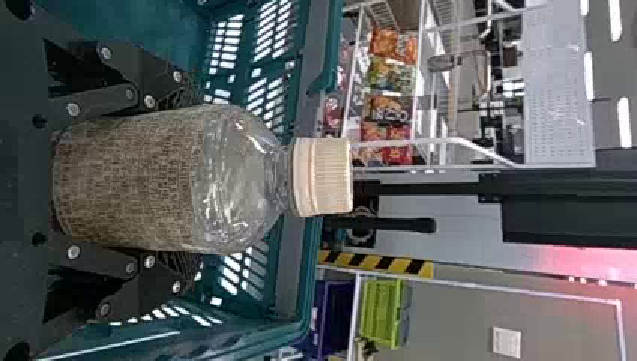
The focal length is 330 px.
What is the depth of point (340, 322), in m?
1.77
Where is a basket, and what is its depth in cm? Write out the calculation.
Position in the image: (385, 294)
Edges: (362, 312), (407, 315)
Size in the image = √((407 − 362)² + (315 − 312)²) = 45 px
Actual size ≈ 24.9 cm
Distance from the camera = focal length × actual size / size in the image = 330 × 24.9 / 45 = 182.6 cm
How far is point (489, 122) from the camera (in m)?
7.83
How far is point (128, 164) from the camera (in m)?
0.13
